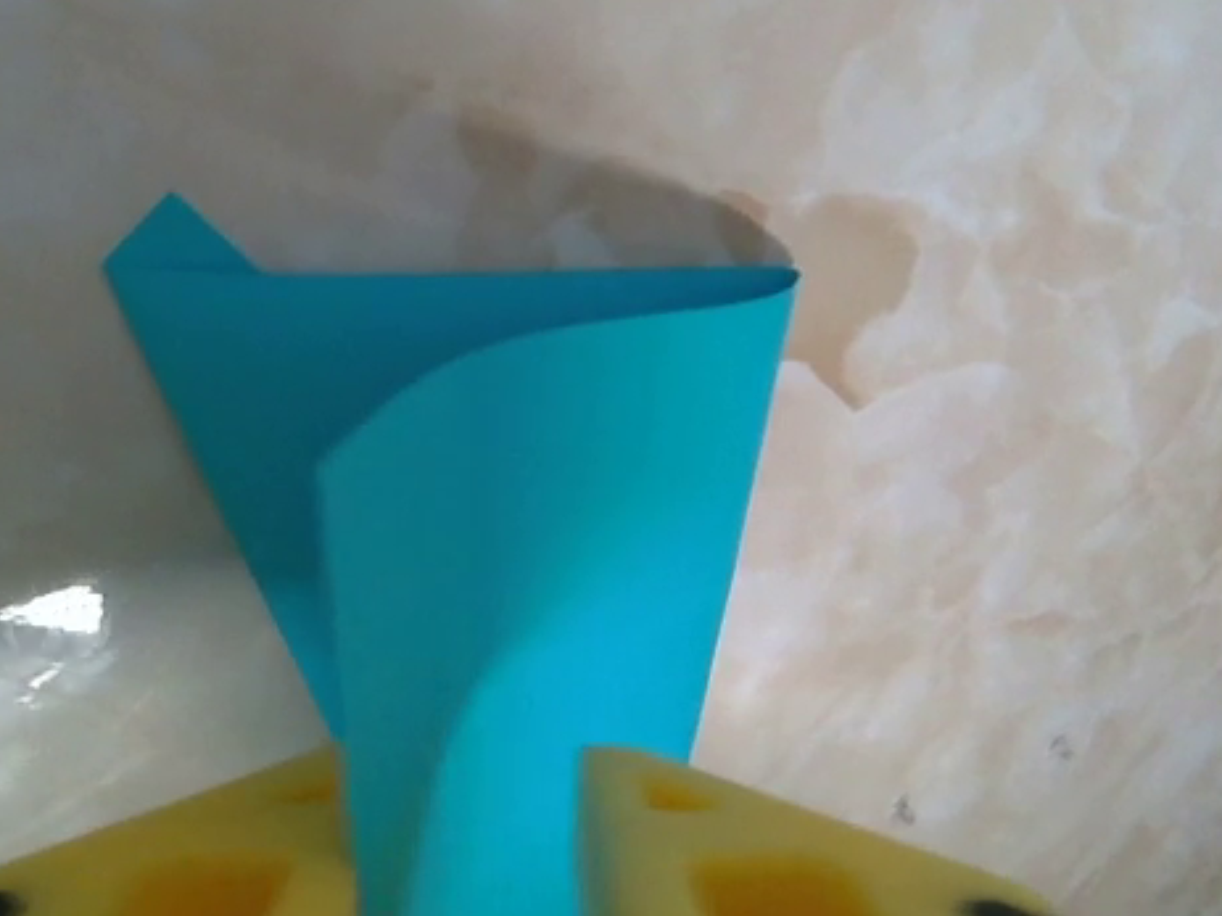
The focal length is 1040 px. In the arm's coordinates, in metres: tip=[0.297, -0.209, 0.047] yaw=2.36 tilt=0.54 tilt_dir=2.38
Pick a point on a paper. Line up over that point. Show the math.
Paper: at (479, 481)
Going straight down, the gripper lands at: (349, 612)
Offset right in the picture ≈ 0.010 m
Offset up in the picture ≈ 0.020 m
Picture right, in the arm's axes = (cos(yaw), sin(yaw)) = (cos(2.36), sin(2.36)) = (-0.710, 0.704)
Picture up, in the arm's axes = (-sin(yaw), cos(yaw)) = (-0.704, -0.710)
Move = offset right × picture right + offset up × picture up = 0.010 × (-0.710, 0.704) + 0.020 × (-0.704, -0.710) = (-0.021, -0.007) m
New position = tip + move = (0.297, -0.209) + (-0.021, -0.007) = (0.276, -0.216) m
Distance to move = √((-0.021)² + (-0.007)²) = 0.022 m
Lined up before moving (within 0.02 m)? 0.022 ≥ 0.02, so no
